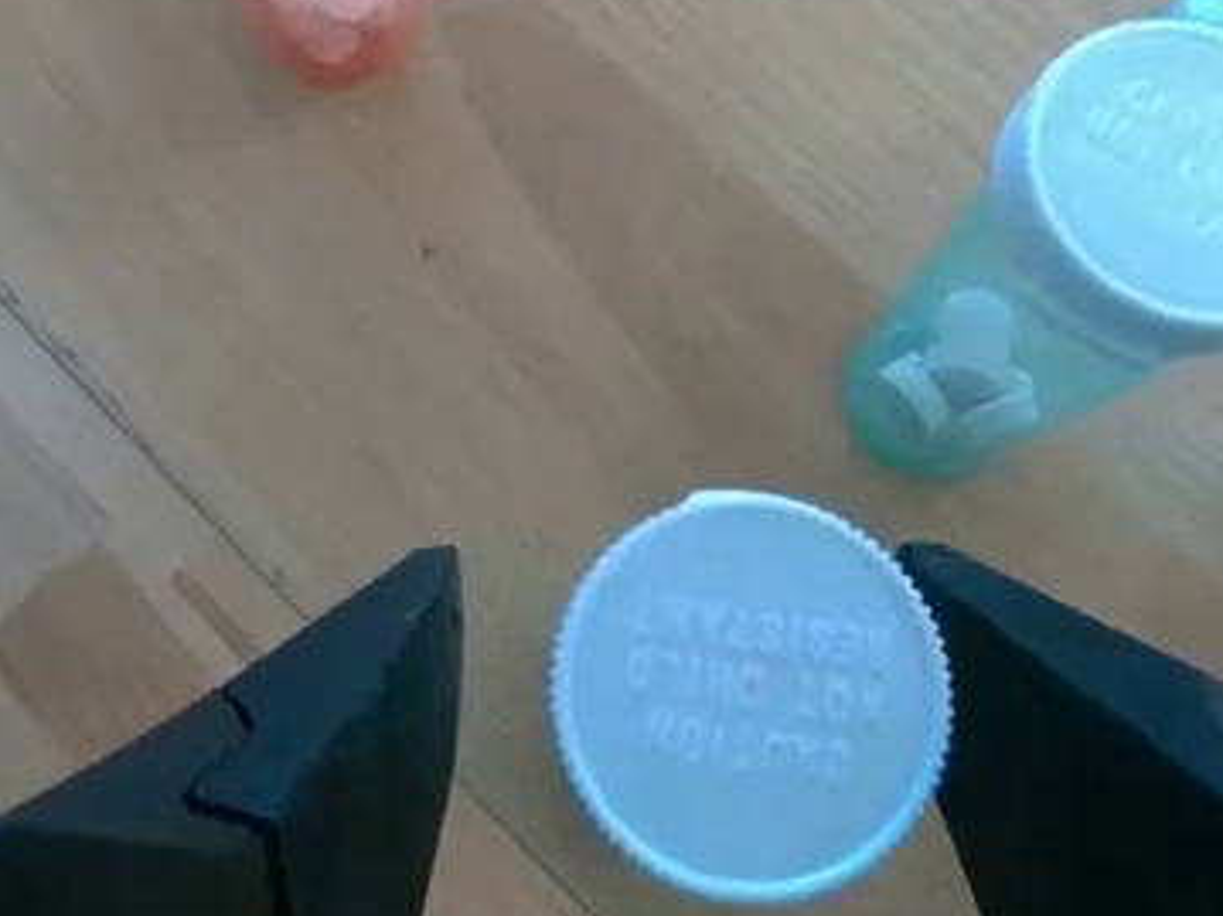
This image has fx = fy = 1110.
left or right: which way should the teal bottle at (1153,216) move to be centred horizontally in the shot?
Options: right | left
-> left
Going by the picture alone, is the teal bottle at (1153,216) up or down from the white-capped bottle at (751,703)? One word.
Options: down | up
-> up
The white-capped bottle at (751,703) doesn't move. Which way, right or left, does the teal bottle at (1153,216) need to travel in the image to reach it?
Options: right | left
-> left
For grasp planning: is the width of the white-capped bottle at (751,703) more than 0.058 metres?
Options: No | Yes
-> No
